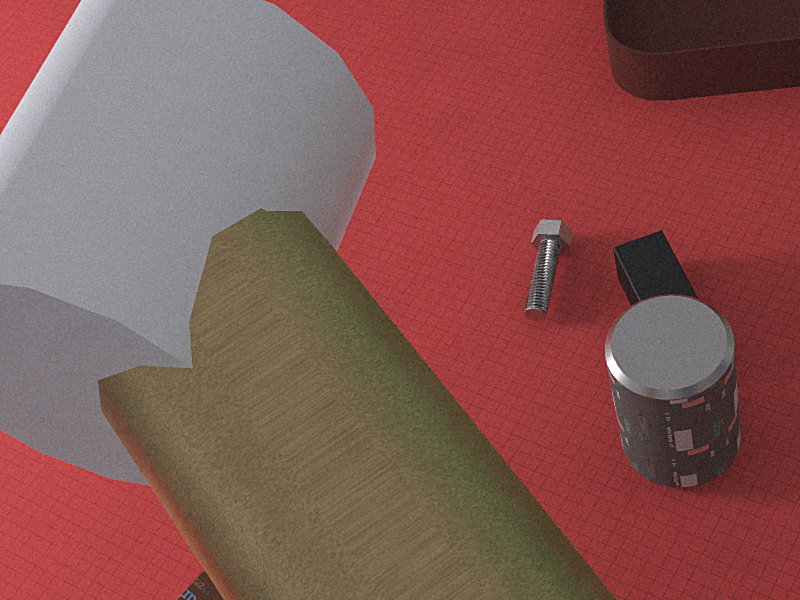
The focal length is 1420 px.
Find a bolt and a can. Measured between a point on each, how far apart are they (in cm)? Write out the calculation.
Bolt: at (546, 264), depth ≈ 98.6 cm
Can: at (675, 389), depth ≈ 79.7 cm
Gap in the image plane ≈ 9.2 cm
Depth gap = 98.6 − 79.7 = 18.9 cm
Distance = √(gap in the image plane² + depth gap²) = √(9.2² + 18.9²) = 21.0 cm
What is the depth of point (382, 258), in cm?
104.8
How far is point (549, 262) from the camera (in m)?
0.988
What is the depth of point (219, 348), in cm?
37.3
